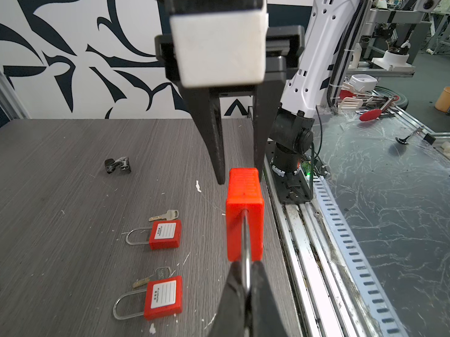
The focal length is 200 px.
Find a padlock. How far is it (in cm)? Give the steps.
Location: (163, 301)
Endpoints: (112, 308), (182, 294)
Apparent size = √((182 - 112)² + (308 - 294)²) = 71 px
True size ≈ 9.7 cm
Depth = focal length · true size / apparent size = 200 · 9.7 / 71 = 27.3 cm
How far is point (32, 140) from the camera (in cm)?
53.4
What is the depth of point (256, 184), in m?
0.123
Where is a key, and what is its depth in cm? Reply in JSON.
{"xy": [163, 273], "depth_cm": 31.0}
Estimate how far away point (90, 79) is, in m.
0.622
